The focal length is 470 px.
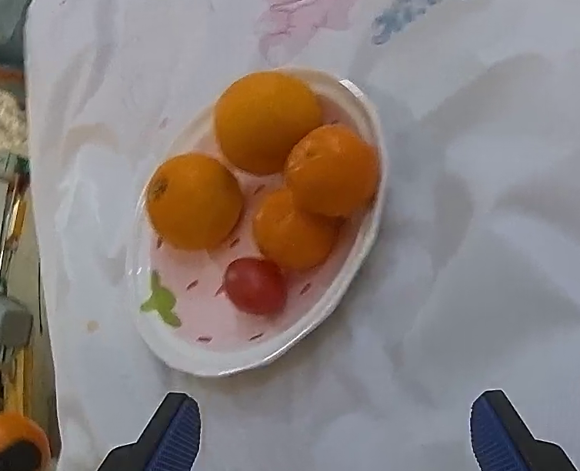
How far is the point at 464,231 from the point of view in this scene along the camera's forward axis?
196mm

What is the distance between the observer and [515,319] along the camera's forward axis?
0.551 feet

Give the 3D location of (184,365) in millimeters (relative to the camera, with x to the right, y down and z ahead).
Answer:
(-60, 72, 255)

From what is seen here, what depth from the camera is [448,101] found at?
22.0cm

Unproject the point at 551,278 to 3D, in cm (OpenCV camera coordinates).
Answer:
(10.0, 1.5, 16.2)

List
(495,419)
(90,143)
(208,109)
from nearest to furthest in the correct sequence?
(495,419), (208,109), (90,143)

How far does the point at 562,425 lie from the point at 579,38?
0.173m

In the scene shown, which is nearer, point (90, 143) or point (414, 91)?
point (414, 91)

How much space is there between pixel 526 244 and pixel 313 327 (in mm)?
100

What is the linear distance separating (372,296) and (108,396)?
206mm

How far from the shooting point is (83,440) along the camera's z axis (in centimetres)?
30.6

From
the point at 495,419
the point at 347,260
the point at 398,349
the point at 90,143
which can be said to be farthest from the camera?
the point at 90,143

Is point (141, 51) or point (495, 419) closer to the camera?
point (495, 419)

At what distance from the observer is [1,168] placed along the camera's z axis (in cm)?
242.8

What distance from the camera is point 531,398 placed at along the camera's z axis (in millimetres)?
153

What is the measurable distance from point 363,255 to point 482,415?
11.5 centimetres

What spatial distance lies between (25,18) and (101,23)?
129mm

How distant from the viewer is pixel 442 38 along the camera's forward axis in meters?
0.231

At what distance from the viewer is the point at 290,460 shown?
8.61 inches

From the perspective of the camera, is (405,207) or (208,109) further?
(208,109)

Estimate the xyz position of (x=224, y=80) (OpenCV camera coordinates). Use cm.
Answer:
(-5.2, -12.0, 35.3)

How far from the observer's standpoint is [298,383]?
0.759 feet
